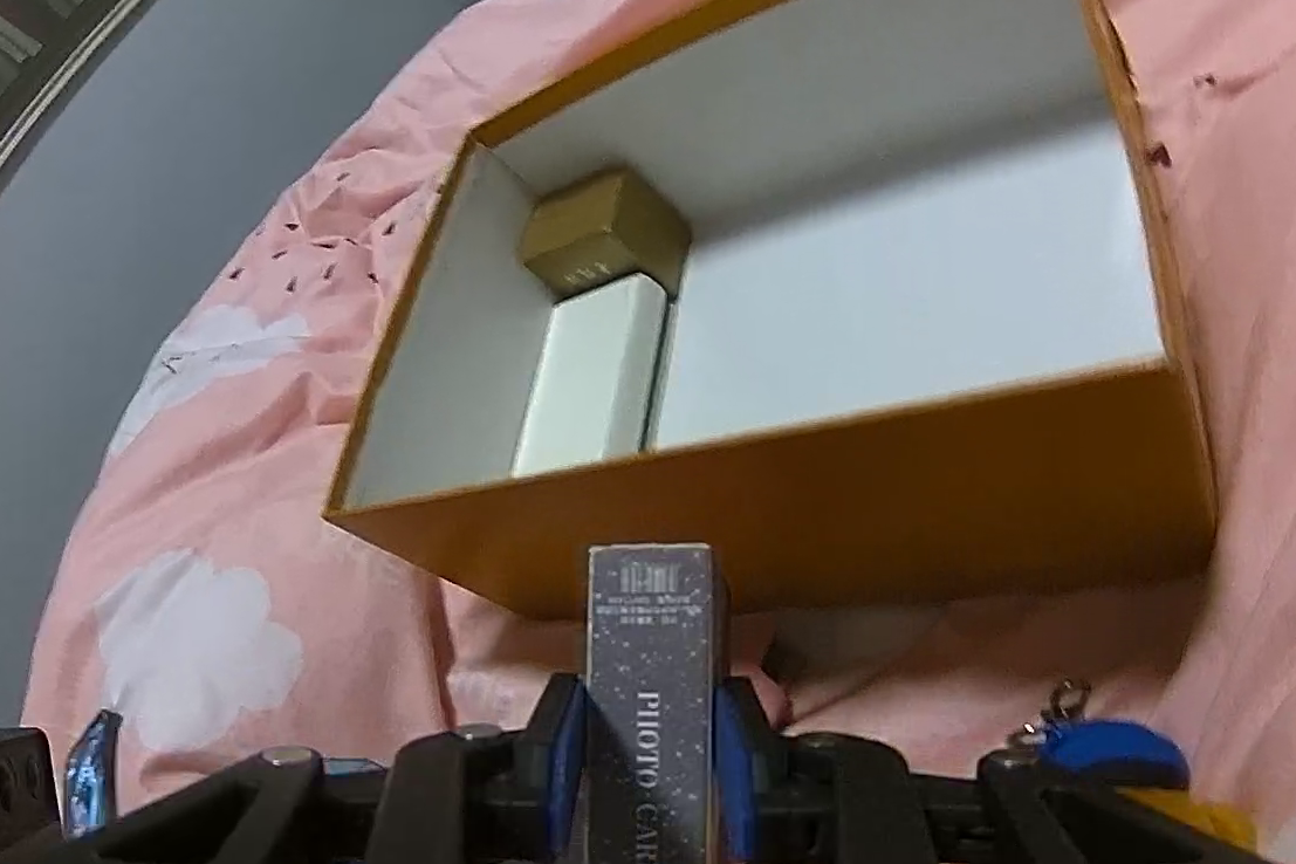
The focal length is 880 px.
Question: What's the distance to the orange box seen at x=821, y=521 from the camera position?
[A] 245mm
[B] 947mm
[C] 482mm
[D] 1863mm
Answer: A

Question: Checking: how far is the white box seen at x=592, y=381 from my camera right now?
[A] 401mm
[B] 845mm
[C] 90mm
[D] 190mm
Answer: A

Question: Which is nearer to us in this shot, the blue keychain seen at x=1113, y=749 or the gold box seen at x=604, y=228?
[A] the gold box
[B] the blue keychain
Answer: B

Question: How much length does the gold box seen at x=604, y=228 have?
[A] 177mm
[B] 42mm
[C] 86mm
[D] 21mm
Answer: C

